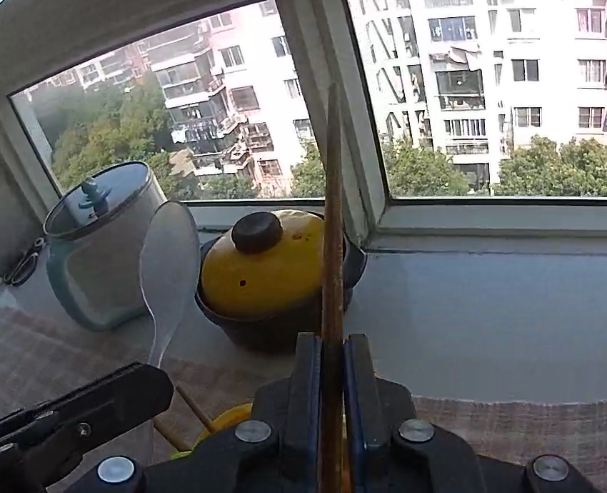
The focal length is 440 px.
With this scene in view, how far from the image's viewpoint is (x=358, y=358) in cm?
10.6

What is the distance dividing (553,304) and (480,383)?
12.3cm

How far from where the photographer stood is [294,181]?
0.61 meters

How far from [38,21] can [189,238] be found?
0.57 metres

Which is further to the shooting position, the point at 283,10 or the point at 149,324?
the point at 149,324

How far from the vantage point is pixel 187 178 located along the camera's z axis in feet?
2.24

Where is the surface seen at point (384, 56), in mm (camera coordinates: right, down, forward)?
(86, -205, 438)

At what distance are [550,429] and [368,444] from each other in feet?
1.02

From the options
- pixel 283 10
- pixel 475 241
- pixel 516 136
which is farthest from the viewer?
pixel 475 241

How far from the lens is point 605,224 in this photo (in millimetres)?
427

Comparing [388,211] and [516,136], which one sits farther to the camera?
[388,211]

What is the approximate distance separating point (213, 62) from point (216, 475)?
0.54m

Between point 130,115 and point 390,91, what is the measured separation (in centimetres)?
40.9

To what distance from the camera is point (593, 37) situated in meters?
0.34

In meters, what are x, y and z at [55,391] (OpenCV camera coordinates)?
(-0.322, 0.189, 0.484)

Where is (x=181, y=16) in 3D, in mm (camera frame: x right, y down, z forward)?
(-146, -266, 448)

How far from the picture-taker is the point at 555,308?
392 millimetres

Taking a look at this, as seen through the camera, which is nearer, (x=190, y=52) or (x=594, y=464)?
(x=594, y=464)

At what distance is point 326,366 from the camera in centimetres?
11.7

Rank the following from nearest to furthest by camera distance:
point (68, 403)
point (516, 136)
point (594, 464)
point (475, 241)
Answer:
point (68, 403) < point (594, 464) < point (516, 136) < point (475, 241)

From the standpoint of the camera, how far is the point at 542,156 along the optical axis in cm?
44.6

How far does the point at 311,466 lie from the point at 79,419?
0.09m

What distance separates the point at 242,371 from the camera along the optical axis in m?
0.45
